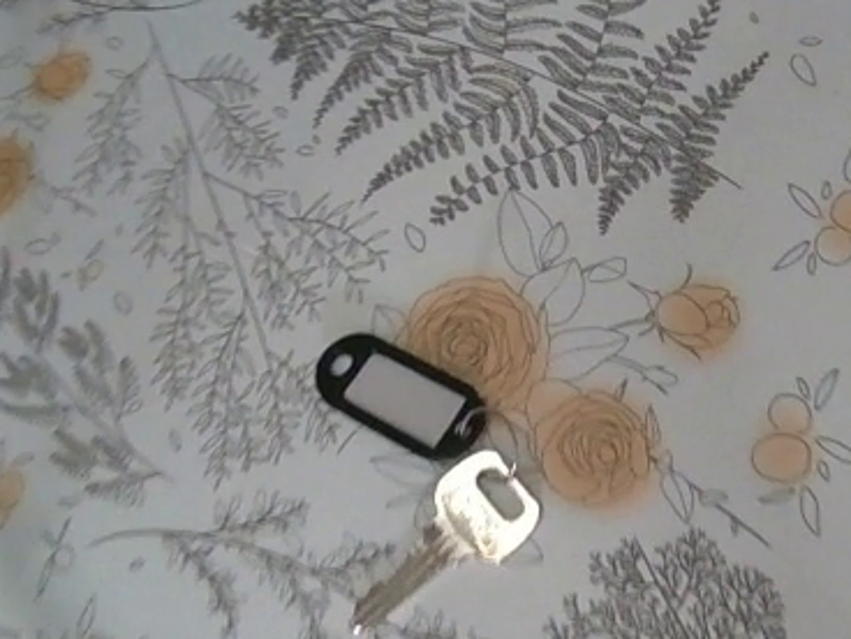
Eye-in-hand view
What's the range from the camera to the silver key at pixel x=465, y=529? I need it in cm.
21.5 centimetres, roughly.
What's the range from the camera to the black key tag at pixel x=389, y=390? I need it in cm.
22.8 centimetres, roughly.
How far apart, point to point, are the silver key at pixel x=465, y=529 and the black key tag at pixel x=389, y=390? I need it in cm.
Roughly 4.1 centimetres in a straight line.
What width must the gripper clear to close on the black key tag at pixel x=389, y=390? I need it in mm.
Looks like 21 millimetres.
